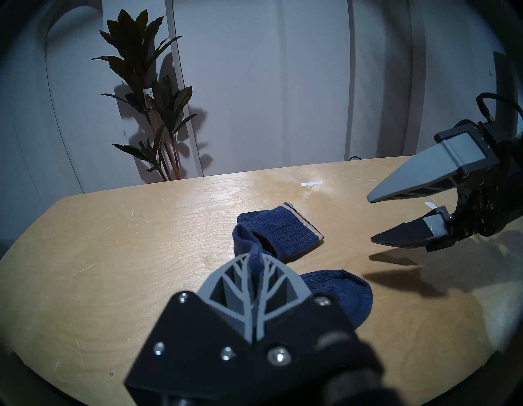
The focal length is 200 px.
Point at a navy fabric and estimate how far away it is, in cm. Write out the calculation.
Location: (353, 291)
Opposite edges: (319, 270), (369, 312)
Size in pixels = √((369 - 319)² + (312 - 270)²) = 65 px
Actual size ≈ 6.1 cm
Distance = focal length × actual size / size in pixels = 200 × 6.1 / 65 = 18.8 cm
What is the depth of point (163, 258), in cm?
25.4
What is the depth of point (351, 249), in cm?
23.8
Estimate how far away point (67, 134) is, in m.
1.53
